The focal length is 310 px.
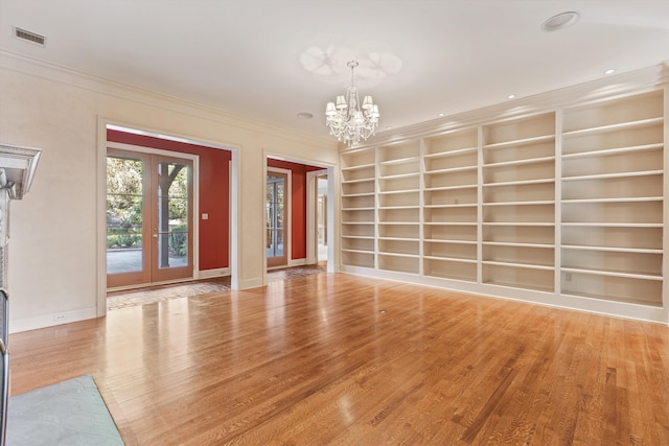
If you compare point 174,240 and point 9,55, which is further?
point 174,240

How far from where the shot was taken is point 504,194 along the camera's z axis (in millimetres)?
5004

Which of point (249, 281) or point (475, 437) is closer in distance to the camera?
point (475, 437)

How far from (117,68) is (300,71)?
2.02 meters

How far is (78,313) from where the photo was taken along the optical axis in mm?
3654

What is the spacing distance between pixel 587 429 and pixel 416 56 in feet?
10.8

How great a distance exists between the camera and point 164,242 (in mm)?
5805

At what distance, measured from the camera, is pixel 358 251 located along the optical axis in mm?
6727

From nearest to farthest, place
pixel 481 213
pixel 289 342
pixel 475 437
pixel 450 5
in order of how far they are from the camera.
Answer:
pixel 475 437 → pixel 450 5 → pixel 289 342 → pixel 481 213

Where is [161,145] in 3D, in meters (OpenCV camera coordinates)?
(-3.11, -1.39, 5.64)

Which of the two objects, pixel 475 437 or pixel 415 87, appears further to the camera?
pixel 415 87

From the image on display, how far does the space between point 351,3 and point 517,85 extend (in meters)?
2.68

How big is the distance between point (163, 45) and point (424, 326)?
3.92 m

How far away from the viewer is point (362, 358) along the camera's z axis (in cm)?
265

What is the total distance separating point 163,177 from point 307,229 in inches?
145

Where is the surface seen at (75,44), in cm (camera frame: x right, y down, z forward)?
(-249, -172, 301)

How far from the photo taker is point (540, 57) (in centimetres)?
329

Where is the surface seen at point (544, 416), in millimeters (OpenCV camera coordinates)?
(1252, 1156, 1871)

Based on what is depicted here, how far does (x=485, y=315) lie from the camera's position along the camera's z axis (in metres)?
3.86

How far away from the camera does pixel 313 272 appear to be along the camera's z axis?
7156 millimetres

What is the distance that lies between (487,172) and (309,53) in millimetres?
3475

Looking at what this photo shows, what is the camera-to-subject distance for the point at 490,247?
513 centimetres

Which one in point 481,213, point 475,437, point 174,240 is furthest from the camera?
point 174,240
